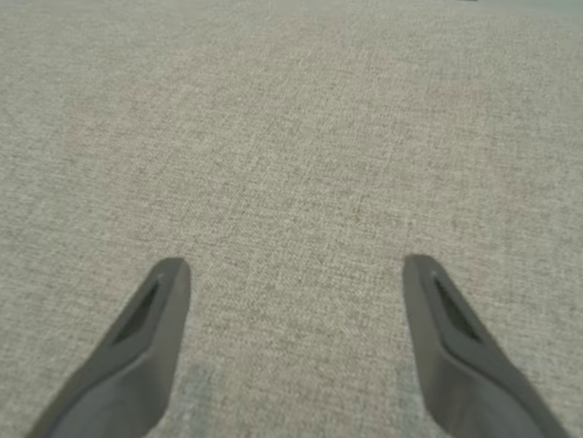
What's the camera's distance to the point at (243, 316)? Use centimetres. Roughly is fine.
The camera is 13 cm from the point at (243, 316).
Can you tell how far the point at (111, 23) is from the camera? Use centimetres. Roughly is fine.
Maybe 27 cm.
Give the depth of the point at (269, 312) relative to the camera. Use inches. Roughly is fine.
The point at (269, 312) sits about 5 in away.
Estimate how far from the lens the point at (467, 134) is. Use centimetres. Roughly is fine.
It's 19 cm away.
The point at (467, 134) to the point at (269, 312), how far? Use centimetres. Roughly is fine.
Close to 10 cm.
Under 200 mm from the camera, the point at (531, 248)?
Yep
